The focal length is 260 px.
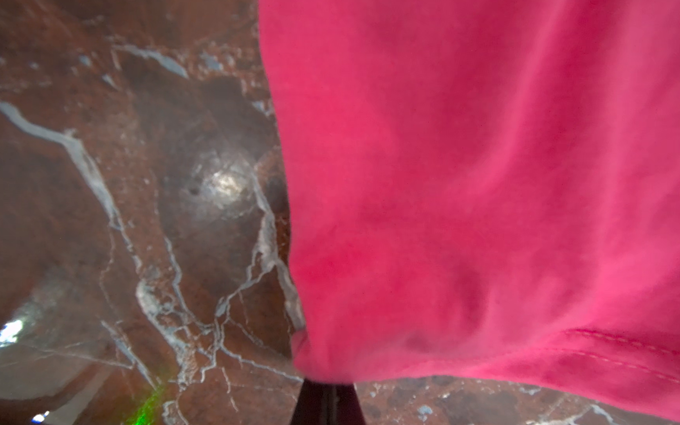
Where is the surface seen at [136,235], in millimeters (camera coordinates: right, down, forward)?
(-60, 6, 74)

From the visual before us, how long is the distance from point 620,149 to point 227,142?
9.8 centimetres

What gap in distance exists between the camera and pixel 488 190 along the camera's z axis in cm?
7.2

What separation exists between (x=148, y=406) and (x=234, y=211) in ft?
0.295

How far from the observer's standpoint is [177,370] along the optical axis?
0.095 meters

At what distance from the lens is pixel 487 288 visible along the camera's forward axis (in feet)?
0.261

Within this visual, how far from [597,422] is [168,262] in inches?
7.21

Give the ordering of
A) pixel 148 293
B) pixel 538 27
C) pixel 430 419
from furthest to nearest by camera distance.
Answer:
pixel 430 419 > pixel 148 293 > pixel 538 27

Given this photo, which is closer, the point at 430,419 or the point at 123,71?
the point at 123,71

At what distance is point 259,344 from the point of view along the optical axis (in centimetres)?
9.2

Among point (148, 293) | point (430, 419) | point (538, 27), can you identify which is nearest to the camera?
point (538, 27)

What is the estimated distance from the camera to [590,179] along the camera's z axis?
2.75 inches

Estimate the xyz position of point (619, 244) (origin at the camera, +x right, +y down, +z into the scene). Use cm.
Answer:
(7.8, 0.8, 7.8)

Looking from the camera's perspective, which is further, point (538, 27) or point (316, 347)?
point (316, 347)

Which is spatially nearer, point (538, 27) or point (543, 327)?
point (538, 27)

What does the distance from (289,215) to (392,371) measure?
0.065 m

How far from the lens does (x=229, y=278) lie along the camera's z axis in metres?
0.082

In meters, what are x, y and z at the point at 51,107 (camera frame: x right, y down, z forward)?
(-0.071, -0.024, 0.061)

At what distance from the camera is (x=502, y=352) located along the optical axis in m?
0.090

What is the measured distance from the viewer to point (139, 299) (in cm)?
8.3

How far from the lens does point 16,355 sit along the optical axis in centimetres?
8.8

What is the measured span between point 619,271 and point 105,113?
14.6cm

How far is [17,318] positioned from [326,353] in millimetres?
104
